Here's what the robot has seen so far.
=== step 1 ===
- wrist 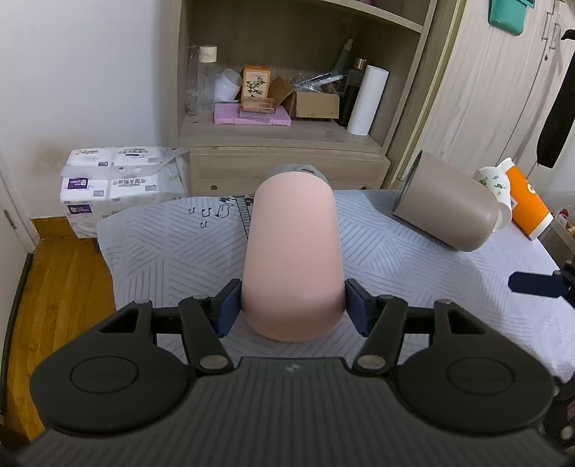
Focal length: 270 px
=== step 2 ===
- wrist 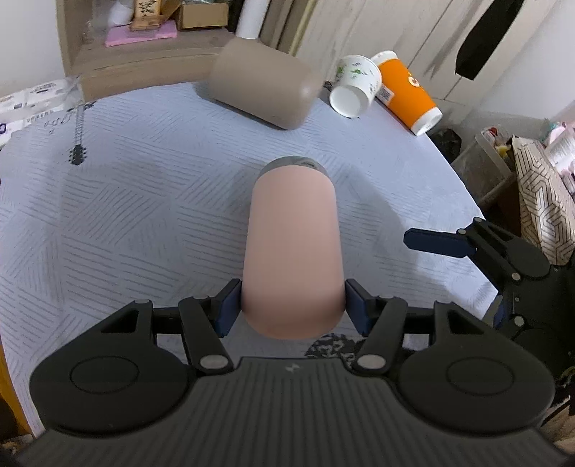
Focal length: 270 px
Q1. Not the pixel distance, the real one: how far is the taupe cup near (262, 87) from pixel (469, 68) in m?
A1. The distance is about 0.733m.

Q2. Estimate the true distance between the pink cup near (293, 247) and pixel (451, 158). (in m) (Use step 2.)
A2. The distance is about 1.283m.

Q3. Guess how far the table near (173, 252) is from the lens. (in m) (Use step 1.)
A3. Close to 0.194m.

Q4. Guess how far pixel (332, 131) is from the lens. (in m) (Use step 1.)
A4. 0.620m, roughly.

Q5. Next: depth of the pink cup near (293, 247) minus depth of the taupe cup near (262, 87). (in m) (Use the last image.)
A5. About -0.096m.

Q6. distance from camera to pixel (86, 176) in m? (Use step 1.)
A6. It's roughly 0.534m from the lens.

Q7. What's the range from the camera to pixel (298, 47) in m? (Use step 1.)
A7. Maybe 0.639m.

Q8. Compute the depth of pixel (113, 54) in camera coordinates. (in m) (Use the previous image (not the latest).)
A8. Estimated at 0.551m.

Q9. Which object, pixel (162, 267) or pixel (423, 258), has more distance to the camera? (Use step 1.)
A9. Pixel (423, 258), by depth.

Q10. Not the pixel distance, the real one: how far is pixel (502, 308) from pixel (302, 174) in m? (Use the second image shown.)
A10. That's roughly 0.162m.

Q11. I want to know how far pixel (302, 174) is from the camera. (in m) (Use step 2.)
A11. I'd say 0.171m.

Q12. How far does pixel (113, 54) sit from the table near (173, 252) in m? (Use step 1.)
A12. They're about 0.772m apart.

